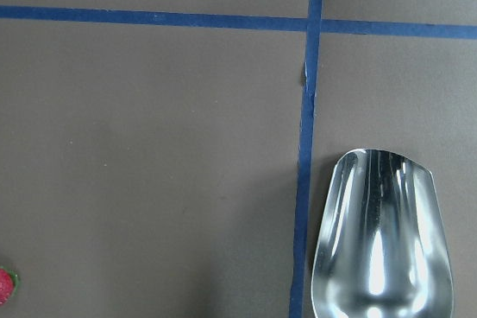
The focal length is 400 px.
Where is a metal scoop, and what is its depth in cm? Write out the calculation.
Location: (382, 276)
Edge pixels: (316, 247), (446, 247)
Span in pixels = 446 - 316 = 130 px
True span ≈ 9.4 cm
Distance = focal length · true span / span in pixels = 400 · 9.4 / 130 = 28.9 cm
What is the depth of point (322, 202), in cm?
31.3
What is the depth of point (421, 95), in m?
0.31
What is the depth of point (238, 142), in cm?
31.4
